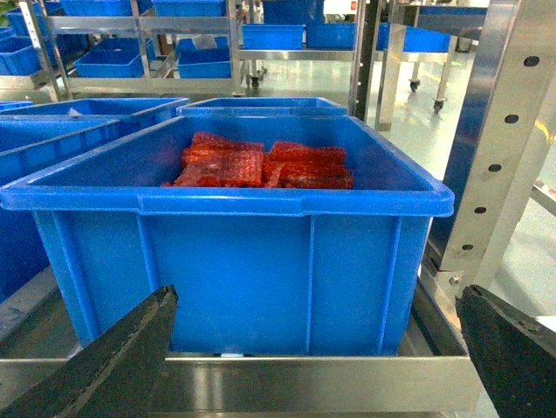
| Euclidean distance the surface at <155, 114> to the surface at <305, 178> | 46.5 cm. |
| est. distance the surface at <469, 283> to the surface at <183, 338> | 33.4 cm. |
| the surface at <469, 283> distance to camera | 41.8 cm. |
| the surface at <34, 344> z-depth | 35.4 cm. |
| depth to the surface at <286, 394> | 32.3 cm. |
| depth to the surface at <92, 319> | 32.3 cm. |
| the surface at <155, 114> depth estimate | 85.7 cm. |
